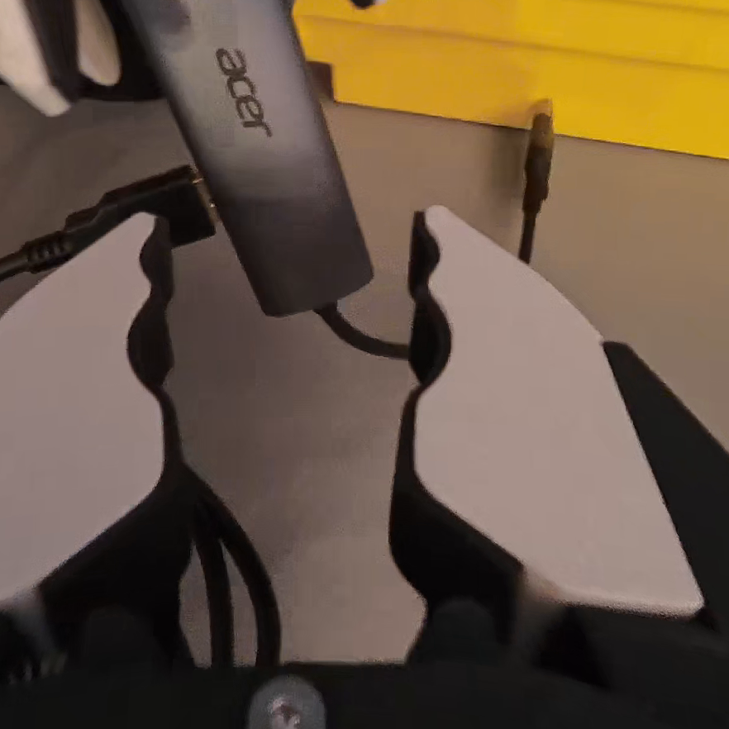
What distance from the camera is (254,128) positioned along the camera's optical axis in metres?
0.112

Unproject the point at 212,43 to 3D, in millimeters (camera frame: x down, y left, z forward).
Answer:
(-56, 26, 104)

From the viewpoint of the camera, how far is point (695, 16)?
0.738ft

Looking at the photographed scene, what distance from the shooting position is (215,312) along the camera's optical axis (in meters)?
0.247

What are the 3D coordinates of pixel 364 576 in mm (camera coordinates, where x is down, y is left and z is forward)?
(60, 2, 217)

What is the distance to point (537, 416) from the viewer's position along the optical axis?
86 millimetres

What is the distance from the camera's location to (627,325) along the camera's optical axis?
0.261 m

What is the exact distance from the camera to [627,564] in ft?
0.237

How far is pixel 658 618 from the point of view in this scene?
0.069 metres

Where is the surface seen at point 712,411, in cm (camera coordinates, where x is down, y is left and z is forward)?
(1.1, -11.8, 25.0)

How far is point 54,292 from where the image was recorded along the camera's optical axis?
9.8cm

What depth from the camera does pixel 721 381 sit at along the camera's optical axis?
254 mm
